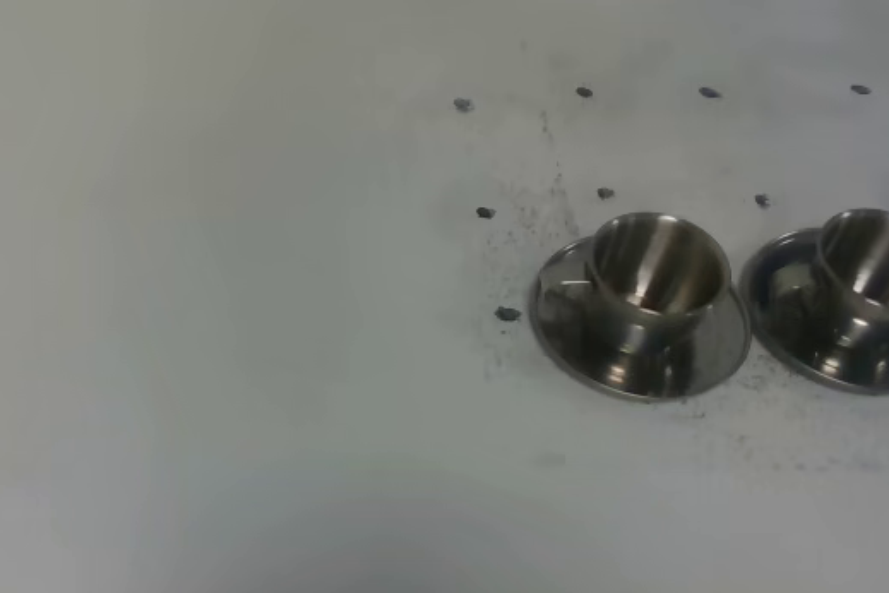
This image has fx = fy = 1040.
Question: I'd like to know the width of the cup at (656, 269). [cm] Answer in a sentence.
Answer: The width across the cup at (656, 269) works out to 5.7cm.

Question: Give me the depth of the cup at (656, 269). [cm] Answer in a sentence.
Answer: The distance from the camera to the cup at (656, 269) is 45.0cm.

